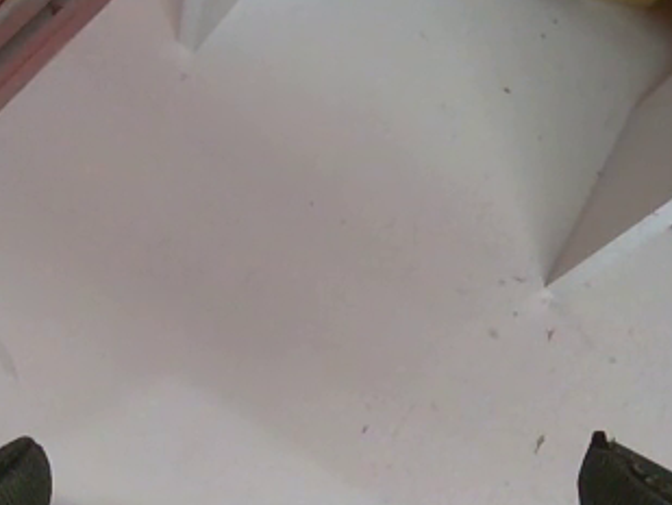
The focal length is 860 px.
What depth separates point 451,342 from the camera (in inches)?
17.93

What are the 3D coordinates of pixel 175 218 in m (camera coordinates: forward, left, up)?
(0.440, 0.082, 0.016)

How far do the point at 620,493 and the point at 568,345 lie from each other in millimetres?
361

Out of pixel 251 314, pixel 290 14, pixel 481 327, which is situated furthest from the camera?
pixel 290 14

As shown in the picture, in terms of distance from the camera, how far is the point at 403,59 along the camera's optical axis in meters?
0.521

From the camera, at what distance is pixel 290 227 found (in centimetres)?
45.6

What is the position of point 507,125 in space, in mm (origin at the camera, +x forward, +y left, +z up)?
(523, -102, 75)

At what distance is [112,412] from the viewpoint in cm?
39.2

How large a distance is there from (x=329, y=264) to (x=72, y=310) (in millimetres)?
133

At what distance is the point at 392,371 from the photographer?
1.442 ft

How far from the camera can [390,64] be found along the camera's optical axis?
1.695 feet

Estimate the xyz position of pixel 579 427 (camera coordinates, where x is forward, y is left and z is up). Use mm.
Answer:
(457, -132, -95)

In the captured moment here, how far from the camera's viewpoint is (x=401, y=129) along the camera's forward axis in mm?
501

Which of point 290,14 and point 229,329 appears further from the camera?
point 290,14

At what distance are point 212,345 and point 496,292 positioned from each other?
0.162 meters

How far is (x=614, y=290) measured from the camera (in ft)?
1.636

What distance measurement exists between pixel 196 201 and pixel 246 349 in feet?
0.272

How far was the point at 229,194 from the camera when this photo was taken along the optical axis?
0.454 meters

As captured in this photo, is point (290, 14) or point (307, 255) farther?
point (290, 14)

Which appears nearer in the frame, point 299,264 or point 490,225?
point 299,264

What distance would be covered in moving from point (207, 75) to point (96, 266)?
0.128m

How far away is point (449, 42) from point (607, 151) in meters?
0.118

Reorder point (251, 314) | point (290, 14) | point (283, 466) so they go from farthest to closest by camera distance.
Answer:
point (290, 14), point (251, 314), point (283, 466)
